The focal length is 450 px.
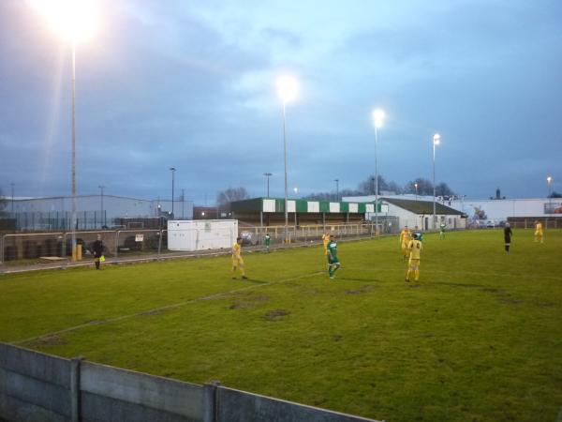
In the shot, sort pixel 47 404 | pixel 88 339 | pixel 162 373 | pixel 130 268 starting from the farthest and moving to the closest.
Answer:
1. pixel 130 268
2. pixel 88 339
3. pixel 162 373
4. pixel 47 404

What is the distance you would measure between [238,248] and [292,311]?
7.47 metres

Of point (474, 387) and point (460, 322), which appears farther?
point (460, 322)

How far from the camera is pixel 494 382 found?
7.09m

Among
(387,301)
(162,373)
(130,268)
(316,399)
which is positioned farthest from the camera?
(130,268)

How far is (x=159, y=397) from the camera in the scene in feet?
14.2

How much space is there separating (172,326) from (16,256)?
2346 cm

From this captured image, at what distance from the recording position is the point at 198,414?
4109mm

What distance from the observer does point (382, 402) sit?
6348 millimetres

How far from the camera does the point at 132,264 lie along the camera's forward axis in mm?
27766

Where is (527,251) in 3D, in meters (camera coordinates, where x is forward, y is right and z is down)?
(31.95, 17.34, 2.86)

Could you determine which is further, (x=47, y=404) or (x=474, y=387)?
(x=474, y=387)

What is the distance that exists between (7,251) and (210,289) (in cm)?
1912

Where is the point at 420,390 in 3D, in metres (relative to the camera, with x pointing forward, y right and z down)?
(6.81, 2.08, 2.69)

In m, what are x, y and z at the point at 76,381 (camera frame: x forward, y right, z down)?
(4.91, -2.21, 1.84)

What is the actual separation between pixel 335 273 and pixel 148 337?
12.2 m

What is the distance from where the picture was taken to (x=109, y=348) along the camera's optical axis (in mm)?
9359

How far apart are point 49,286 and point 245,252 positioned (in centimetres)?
1856

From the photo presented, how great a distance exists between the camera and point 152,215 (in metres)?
69.9

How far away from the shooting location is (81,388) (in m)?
4.92

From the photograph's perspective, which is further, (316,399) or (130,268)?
(130,268)

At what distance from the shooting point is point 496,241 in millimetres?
44500

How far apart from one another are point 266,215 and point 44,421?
55.7 metres
